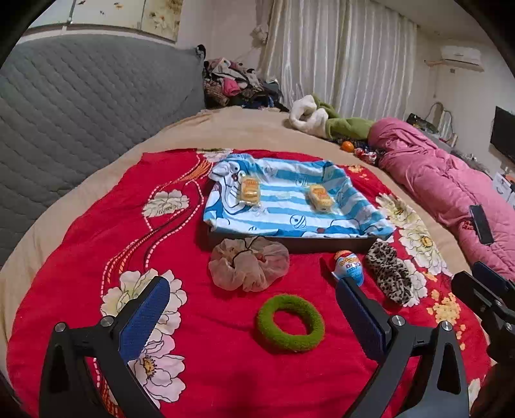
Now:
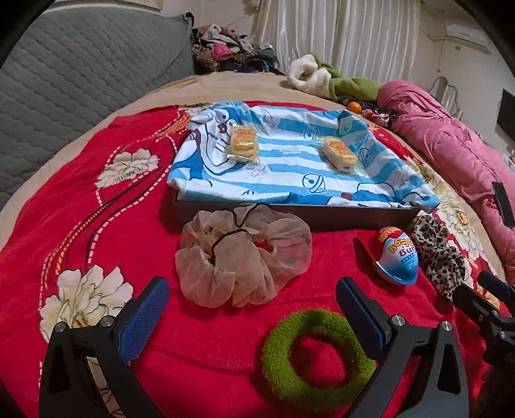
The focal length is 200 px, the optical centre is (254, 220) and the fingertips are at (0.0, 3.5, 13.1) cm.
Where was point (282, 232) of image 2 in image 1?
[271, 252]
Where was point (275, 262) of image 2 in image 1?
[267, 268]
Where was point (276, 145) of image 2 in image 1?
[274, 191]
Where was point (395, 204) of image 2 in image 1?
[354, 235]
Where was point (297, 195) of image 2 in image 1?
[283, 230]
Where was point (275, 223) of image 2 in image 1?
[267, 247]
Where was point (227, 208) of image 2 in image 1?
[240, 238]
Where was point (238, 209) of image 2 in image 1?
[247, 239]
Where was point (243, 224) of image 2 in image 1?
[250, 247]
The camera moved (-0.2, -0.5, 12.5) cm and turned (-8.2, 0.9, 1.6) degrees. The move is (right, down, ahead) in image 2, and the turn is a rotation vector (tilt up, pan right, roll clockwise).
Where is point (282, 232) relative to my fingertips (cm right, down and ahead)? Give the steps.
Match in image 1: (271, 252)
Lens distortion: small
With the camera's turn undone = (271, 252) rotated by (8.2, -0.9, -1.6) degrees = (268, 223)
Parallax in x = 268 − 282 = -14 px
Pixels from centre = 268 − 254 = 14 px
Depth = (focal length × move right − pixels from centre × move ahead) ÷ parallax = (200 × (-0.2) − 14 × 12.5) ÷ (-14) = (-40 − 175) ÷ (-14) = -215 ÷ (-14) = 15.4 cm
Right of the camera = (x − centre x) × depth ÷ focal length = (282 − 254) × 15.4 ÷ 200 = 2.2 cm
Down from the camera = (y − centre y) × depth ÷ focal length = (232 − 220) × 15.4 ÷ 200 = 0.9 cm
From the fingertips = (right, down, depth) − fingertips = (2.2, 0.9, 15.4) − (0.0, 3.5, 13.1) = (2.2, -2.6, 2.3) cm
Between the fingers? no
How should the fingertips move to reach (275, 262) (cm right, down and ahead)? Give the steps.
Match in image 1: (267, 268)
Lens distortion: small
With the camera's turn undone = (267, 268) rotated by (8.2, -0.9, -1.6) degrees = (264, 238)
Parallax in y = 238 − 262 = -24 px
Pixels from centre = 238 − 220 = 18 px
Depth = (focal length × move down − pixels from centre × move ahead) ÷ parallax = (200 × (-0.5) − 18 × 12.5) ÷ (-24) = (-100 − 225) ÷ (-24) = -325 ÷ (-24) = 13.5 cm
Right of the camera = (x − centre x) × depth ÷ focal length = (275 − 254) × 13.5 ÷ 200 = 1.4 cm
Down from the camera = (y − centre y) × depth ÷ focal length = (262 − 220) × 13.5 ÷ 200 = 2.8 cm
From the fingertips = (right, down, depth) − fingertips = (1.4, 2.8, 13.5) − (0.0, 3.5, 13.1) = (1.4, -0.7, 0.4) cm
Between the fingers? maybe
